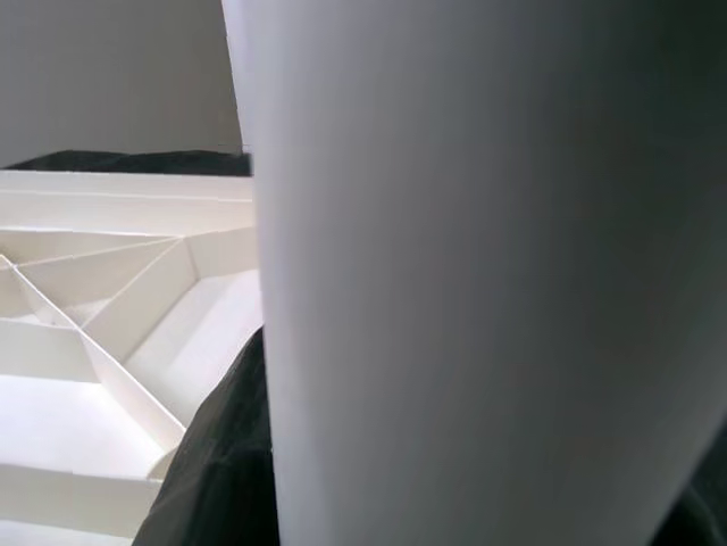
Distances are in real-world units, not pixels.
The estimated distance from the spot at (5, 271) to the spot at (314, 373) is 26.1 cm.
The direct distance between the spot at (503, 207) and the spot at (248, 380) works out to 4.8 cm.
Along the camera's viewing axis, the spot at (529, 440) is 6.0 cm out.
A straight line from the spot at (499, 122) to the spot at (529, 440) would be 4.1 cm long.
